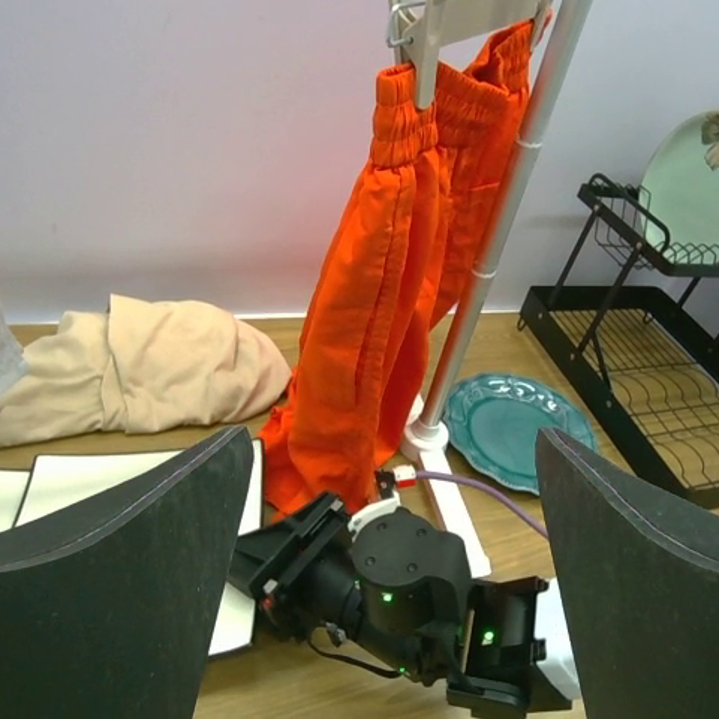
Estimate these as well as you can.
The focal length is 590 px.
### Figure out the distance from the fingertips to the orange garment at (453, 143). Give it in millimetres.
323 mm.

